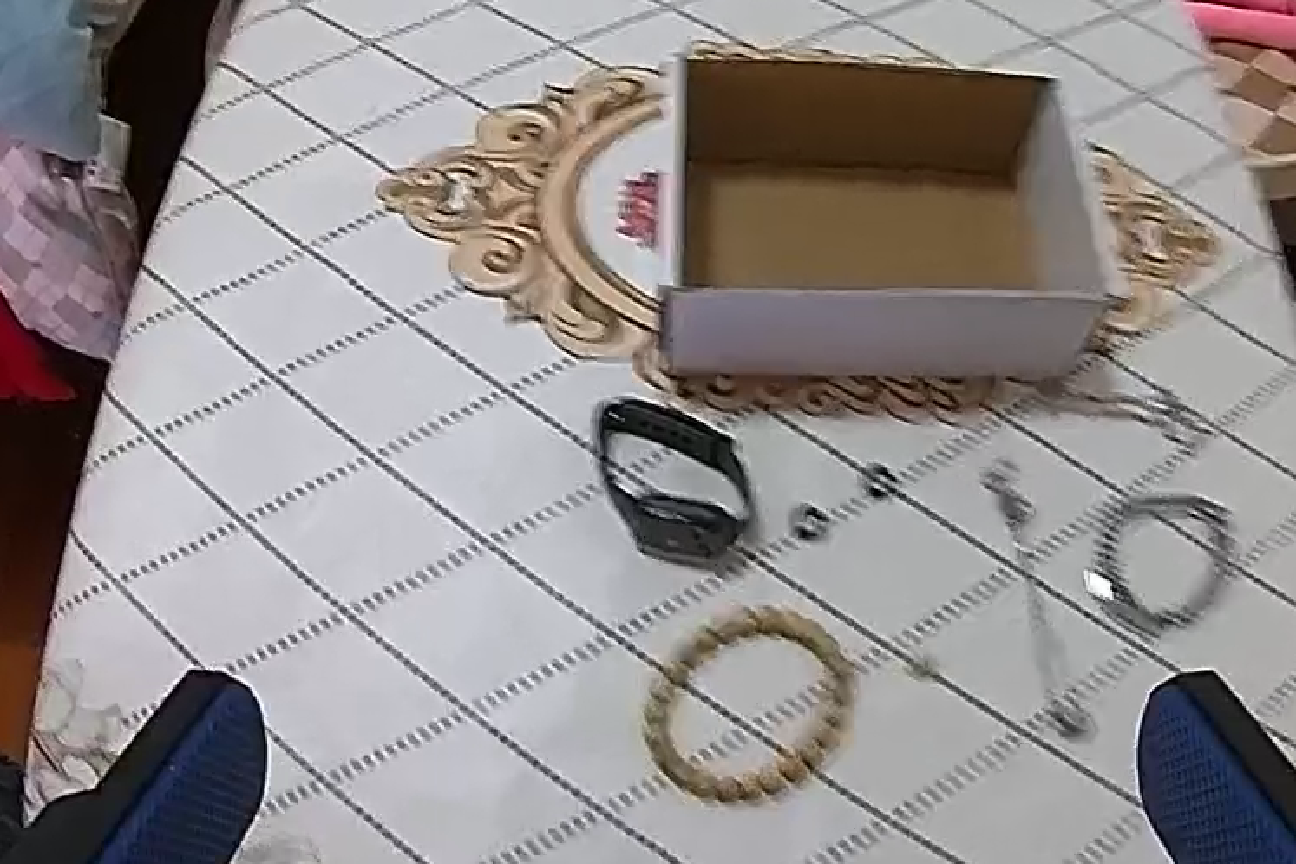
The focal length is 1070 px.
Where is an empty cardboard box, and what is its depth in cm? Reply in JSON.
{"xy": [880, 216], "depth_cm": 49.3}
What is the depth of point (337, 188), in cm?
49.4
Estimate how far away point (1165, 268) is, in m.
0.488
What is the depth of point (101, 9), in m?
0.599
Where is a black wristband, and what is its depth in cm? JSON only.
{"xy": [675, 479], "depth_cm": 43.0}
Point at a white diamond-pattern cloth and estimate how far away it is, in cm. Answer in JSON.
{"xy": [377, 510], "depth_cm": 41.8}
